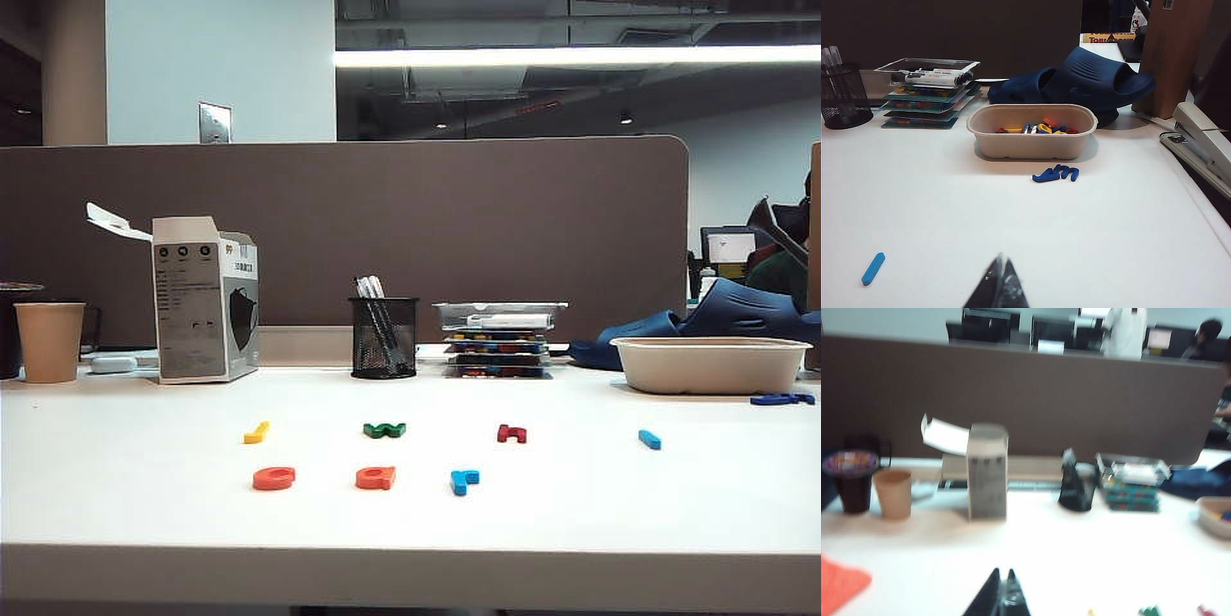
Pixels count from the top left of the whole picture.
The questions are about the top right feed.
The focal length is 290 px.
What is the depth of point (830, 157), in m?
0.445
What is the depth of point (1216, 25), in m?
0.491
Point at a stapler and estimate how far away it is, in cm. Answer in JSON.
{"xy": [1202, 144], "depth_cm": 38.5}
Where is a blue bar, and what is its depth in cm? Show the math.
Location: (874, 268)
Edges: (863, 285), (882, 252)
Size in pixels = √((882 − 863)² + (285 − 252)²) = 38 px
True size ≈ 3.3 cm
Distance = focal length × true size / size in pixels = 290 × 3.3 / 38 = 25.2 cm
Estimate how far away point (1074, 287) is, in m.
0.250
